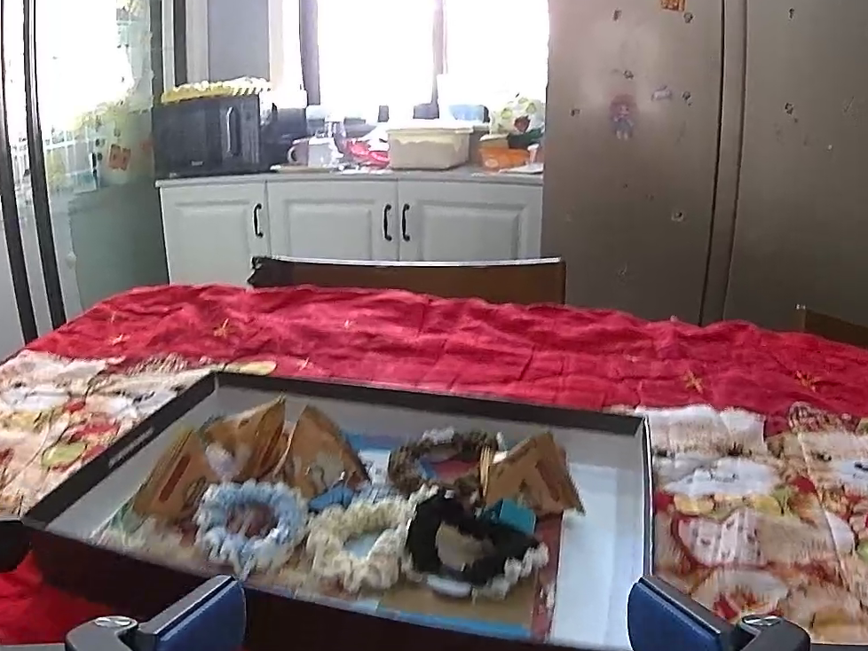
1. is the black scrunchie @ (440, 510) thinner than 4 cm across
Reply YES or NO.
NO
2. Say how far the black scrunchie @ (440, 510) is from the brown scrunchie @ (465, 446). Use centimeters. Roughly is fine.
10 cm
3. Camera-wise, the brown scrunchie @ (465, 446) or the black scrunchie @ (440, 510), which is closer?
the black scrunchie
